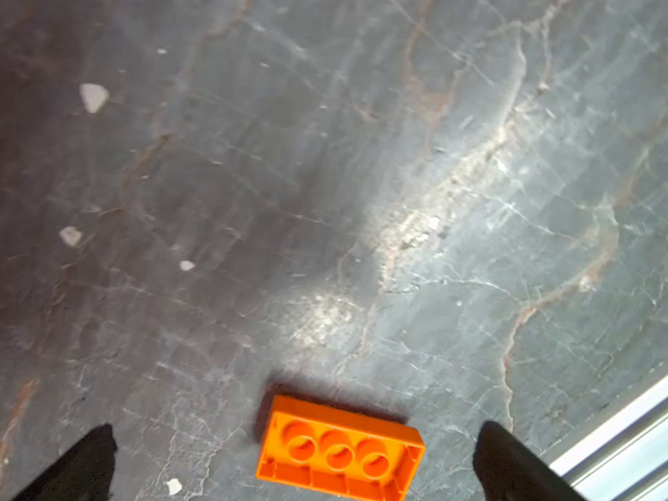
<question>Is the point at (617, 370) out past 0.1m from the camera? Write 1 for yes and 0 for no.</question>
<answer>1</answer>
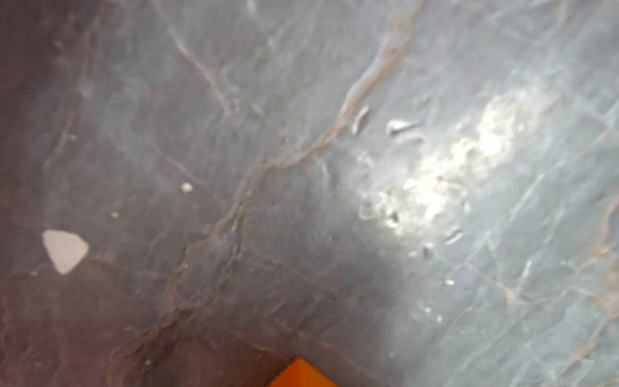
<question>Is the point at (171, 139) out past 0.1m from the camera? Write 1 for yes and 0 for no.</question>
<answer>0</answer>
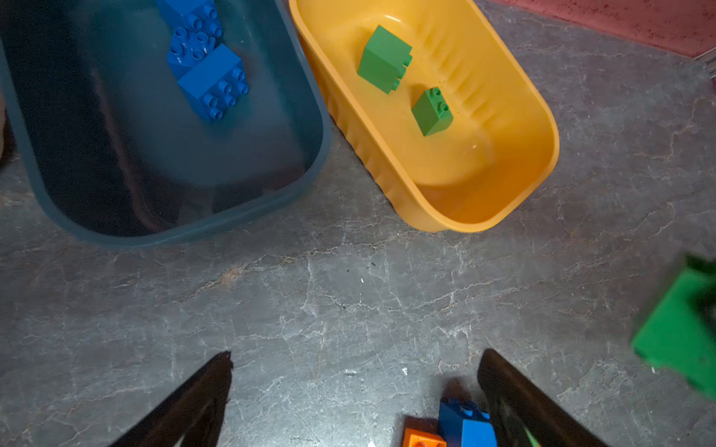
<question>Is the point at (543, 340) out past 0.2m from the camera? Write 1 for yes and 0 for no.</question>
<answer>1</answer>
